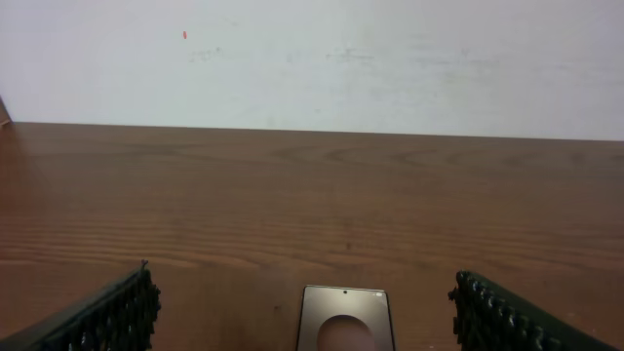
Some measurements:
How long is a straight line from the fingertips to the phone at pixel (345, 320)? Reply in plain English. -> Distance from the fingertips to the phone at pixel (345, 320): 19.6 centimetres.
